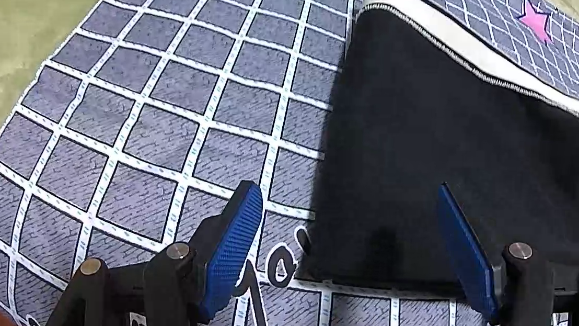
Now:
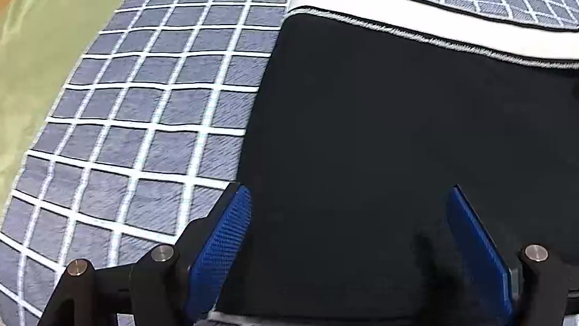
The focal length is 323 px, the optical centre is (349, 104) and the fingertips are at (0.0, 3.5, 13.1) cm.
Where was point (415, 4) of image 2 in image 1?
[466, 34]
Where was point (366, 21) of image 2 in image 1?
[432, 36]
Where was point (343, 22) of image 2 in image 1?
[416, 30]
